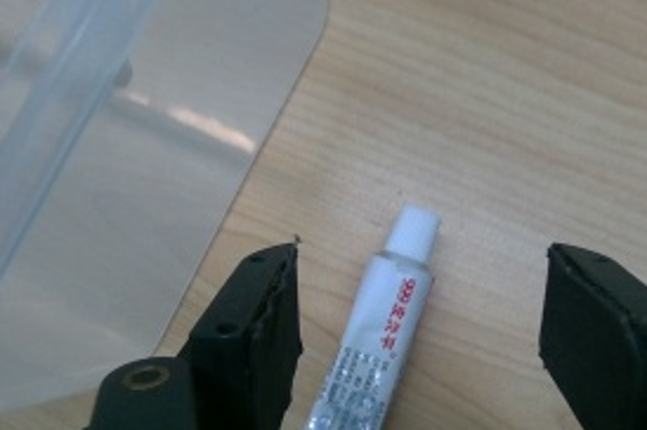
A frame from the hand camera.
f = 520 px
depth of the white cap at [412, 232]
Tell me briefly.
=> Maybe 6.4 inches.
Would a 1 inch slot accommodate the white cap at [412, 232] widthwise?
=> yes
